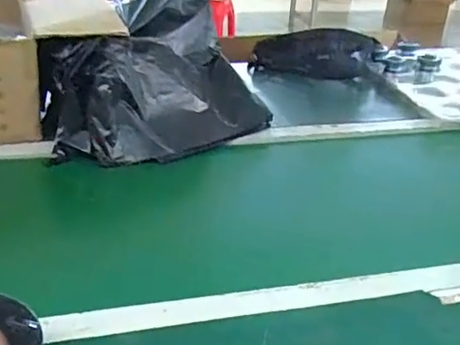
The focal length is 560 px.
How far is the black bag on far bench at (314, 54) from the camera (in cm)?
141.5
